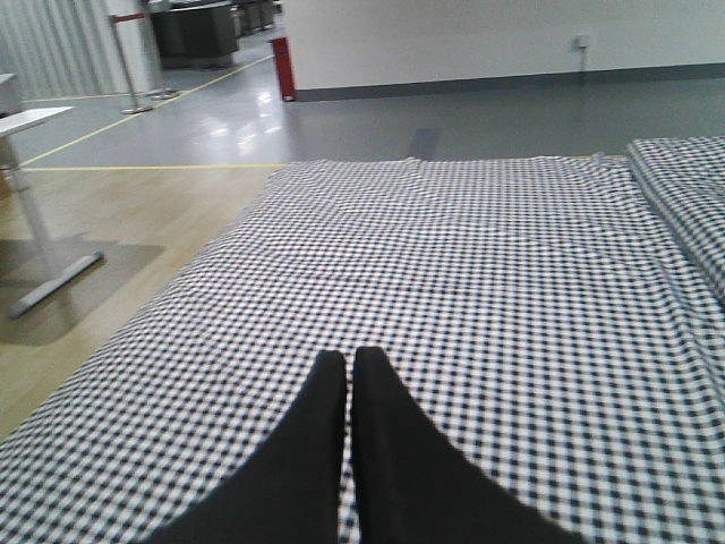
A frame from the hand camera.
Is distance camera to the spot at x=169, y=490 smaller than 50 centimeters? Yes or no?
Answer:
No.
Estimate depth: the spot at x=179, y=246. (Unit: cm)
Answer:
257.7 centimeters.
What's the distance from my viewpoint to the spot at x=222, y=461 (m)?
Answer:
0.701 meters.
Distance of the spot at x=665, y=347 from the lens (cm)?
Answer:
80.2 centimeters.
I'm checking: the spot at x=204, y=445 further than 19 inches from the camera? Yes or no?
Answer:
Yes.
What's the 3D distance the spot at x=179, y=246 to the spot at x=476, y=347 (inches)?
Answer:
78.1 inches.
